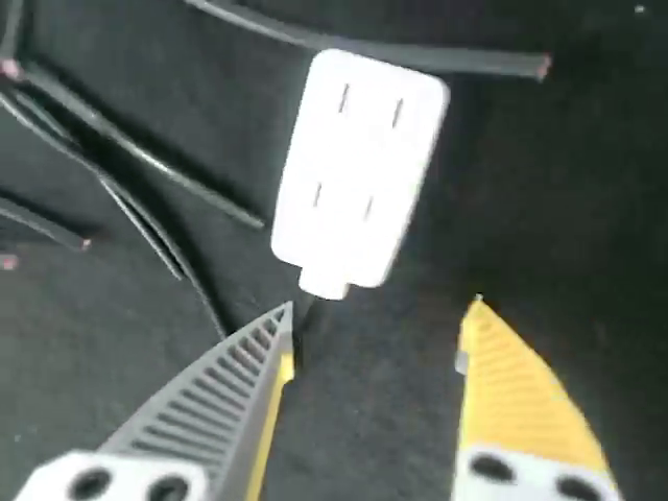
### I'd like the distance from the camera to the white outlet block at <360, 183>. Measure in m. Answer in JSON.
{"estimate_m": 0.120}

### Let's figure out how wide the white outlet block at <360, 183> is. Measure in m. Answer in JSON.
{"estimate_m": 0.035}

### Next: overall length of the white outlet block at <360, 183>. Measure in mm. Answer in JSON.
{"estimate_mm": 61}

